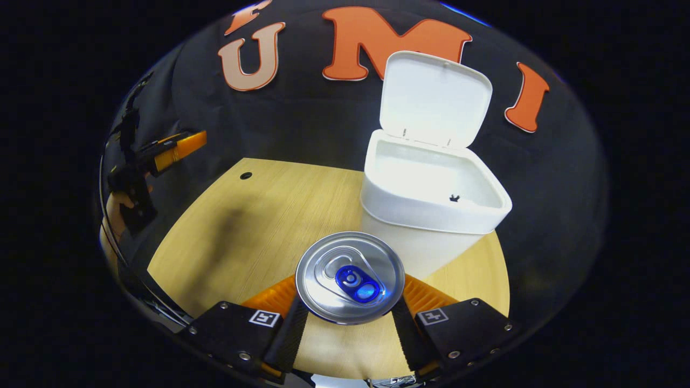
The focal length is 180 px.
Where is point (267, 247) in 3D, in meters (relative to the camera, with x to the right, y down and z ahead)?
(-0.172, 0.122, 0.340)

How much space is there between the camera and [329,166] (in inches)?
23.70

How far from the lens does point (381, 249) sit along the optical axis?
11.0cm

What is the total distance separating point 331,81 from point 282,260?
49.7cm

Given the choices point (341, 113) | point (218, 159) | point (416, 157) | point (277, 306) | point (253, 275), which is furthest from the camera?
point (218, 159)

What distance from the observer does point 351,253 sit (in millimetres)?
107

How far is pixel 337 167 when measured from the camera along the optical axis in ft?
1.992

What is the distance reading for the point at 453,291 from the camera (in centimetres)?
29.0

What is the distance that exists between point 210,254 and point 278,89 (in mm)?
518

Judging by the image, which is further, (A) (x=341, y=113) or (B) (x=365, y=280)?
(A) (x=341, y=113)

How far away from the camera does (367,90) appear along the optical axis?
358mm

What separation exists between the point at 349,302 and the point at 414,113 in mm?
336

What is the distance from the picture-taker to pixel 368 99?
15.04 inches

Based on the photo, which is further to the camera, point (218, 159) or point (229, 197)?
point (218, 159)

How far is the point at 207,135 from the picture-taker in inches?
18.10

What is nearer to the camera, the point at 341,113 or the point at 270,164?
the point at 341,113

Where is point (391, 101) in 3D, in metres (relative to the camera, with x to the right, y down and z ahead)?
(0.081, -0.196, 0.254)

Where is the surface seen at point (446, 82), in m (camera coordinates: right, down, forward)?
(0.194, -0.253, 0.214)

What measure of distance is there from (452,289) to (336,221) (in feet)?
1.151

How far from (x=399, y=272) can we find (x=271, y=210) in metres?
0.406

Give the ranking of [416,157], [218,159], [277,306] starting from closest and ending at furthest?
[277,306] < [416,157] < [218,159]

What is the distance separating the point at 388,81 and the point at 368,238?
0.298 m

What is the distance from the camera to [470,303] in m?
0.060
